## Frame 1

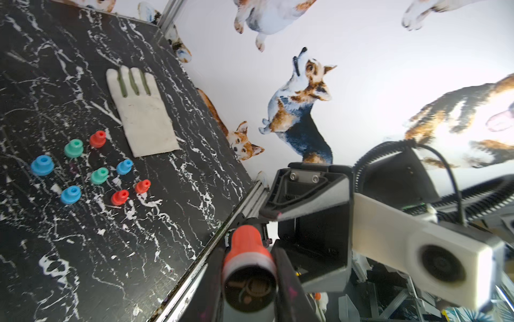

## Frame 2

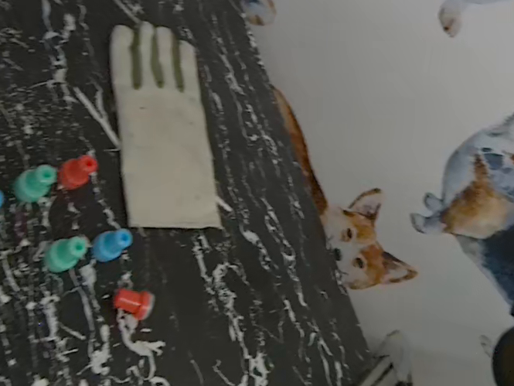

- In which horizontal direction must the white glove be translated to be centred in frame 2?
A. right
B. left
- A
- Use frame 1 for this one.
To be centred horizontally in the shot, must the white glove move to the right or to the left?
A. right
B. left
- A
